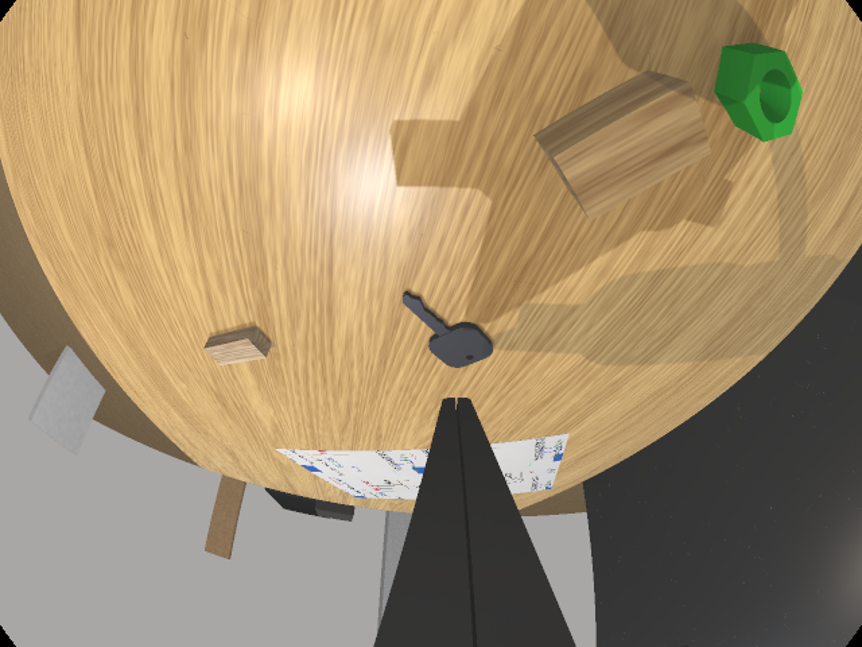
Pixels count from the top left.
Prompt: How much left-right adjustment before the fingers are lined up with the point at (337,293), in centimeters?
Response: 5.3 centimeters to the left

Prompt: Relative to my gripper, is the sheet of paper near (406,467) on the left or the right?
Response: Left

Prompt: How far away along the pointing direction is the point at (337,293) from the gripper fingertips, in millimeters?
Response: 32 millimeters

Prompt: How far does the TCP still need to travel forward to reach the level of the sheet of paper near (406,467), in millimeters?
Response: 85 millimeters

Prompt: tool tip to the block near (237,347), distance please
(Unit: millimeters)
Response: 123 millimeters

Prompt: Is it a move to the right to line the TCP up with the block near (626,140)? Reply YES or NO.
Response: YES

